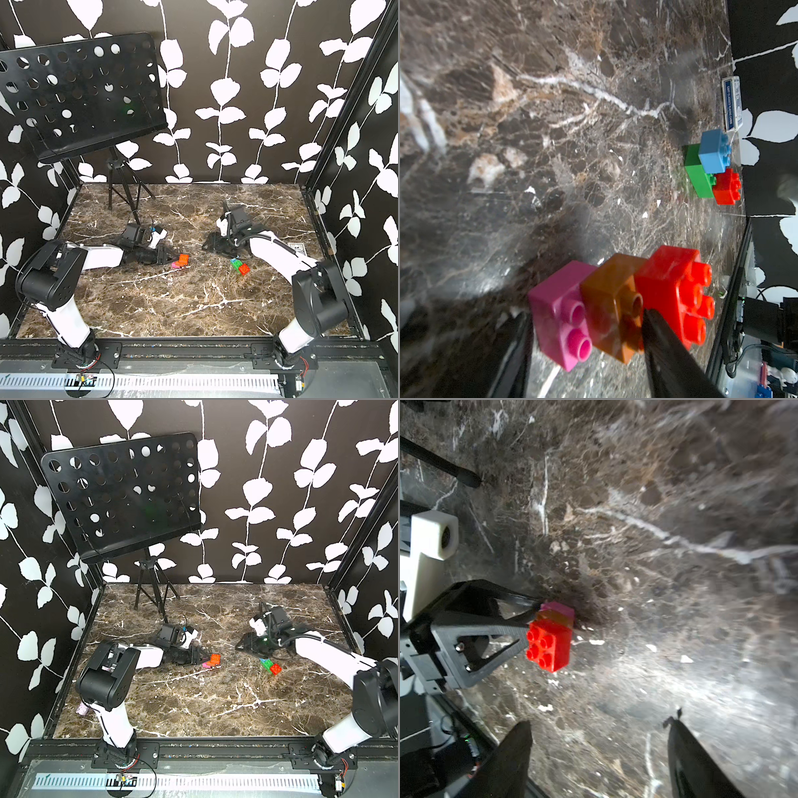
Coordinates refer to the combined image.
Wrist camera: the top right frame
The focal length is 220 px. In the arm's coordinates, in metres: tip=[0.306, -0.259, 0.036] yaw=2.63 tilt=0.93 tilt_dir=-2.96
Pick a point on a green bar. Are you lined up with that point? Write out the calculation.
Green bar: at (692, 169)
Spot straight below the gripper: (580, 317)
Error right in the image ≈ 0.206 m
Error up in the image ≈ 0.087 m
Image right, in the arm's axes = (cos(yaw), sin(yaw)) = (cos(2.63), sin(2.63)) = (-0.872, 0.490)
Image up, in the arm's axes = (-sin(yaw), cos(yaw)) = (-0.490, -0.872)
Move = error right × image right + error up × image up = 0.206 × (-0.872, 0.490) + 0.087 × (-0.490, -0.872) = (-0.222, 0.025) m
Target = tip + move = (0.306, -0.259) + (-0.222, 0.025) = (0.084, -0.234) m
Distance to move = √((-0.222)² + 0.025²) = 0.223 m
Lined up (within 0.02 m)? 0.223 ≥ 0.02, so no
